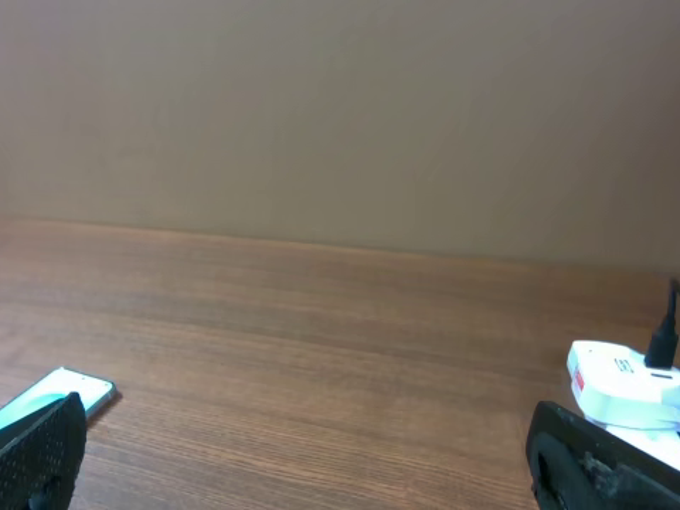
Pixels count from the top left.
<question>Tell me how far the end effector's fingertips are from the white adapter. No need to be exact. Don't use digits.</question>
<answer>twenty-nine centimetres</answer>
<question>from the fingertips, is the phone under 18 centimetres away</question>
<answer>no</answer>
